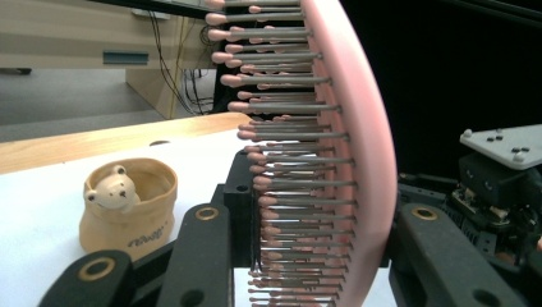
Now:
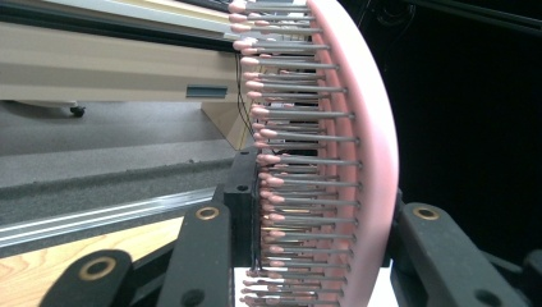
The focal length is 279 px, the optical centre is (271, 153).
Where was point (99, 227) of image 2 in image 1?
hidden
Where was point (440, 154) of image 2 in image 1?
hidden
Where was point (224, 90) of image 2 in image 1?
[145, 56]
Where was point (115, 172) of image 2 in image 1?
hidden
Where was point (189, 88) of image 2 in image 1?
[106, 54]
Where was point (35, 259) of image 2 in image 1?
out of view
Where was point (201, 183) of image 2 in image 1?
hidden
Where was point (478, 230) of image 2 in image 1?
hidden
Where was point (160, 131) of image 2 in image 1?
[80, 104]
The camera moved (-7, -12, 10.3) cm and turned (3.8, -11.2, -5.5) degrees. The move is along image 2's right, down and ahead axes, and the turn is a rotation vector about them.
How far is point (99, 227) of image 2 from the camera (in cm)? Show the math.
In image 1: hidden, so can't triangulate
Estimated depth ~ 105.3 cm
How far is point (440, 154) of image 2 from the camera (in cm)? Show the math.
In image 1: hidden, so can't triangulate
Estimated depth ~ 111.8 cm
